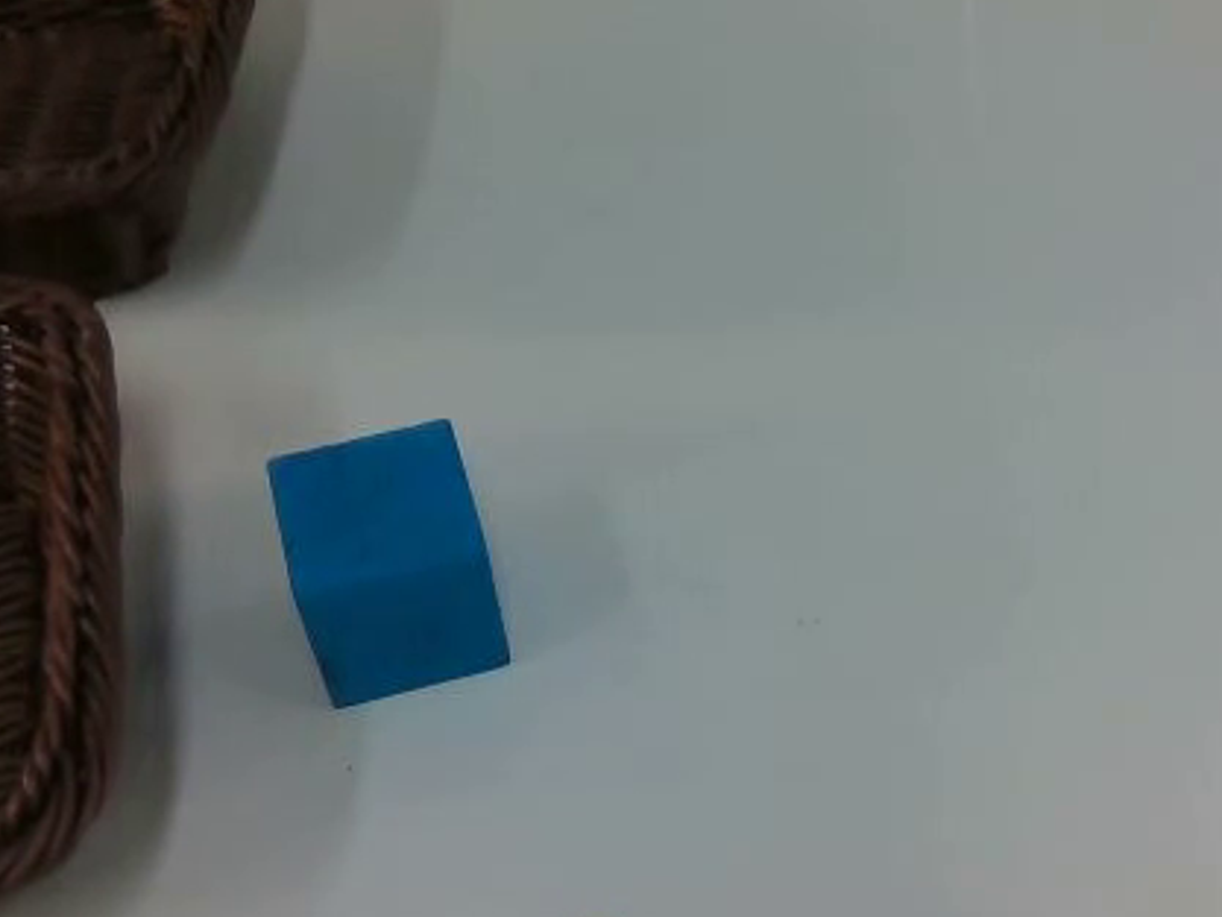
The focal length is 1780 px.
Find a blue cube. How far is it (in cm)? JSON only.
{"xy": [391, 561], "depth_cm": 44.2}
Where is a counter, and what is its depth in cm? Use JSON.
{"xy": [1109, 546], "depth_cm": 50.1}
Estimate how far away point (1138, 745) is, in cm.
45.7
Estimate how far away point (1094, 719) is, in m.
0.463
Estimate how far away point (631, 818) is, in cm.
44.9
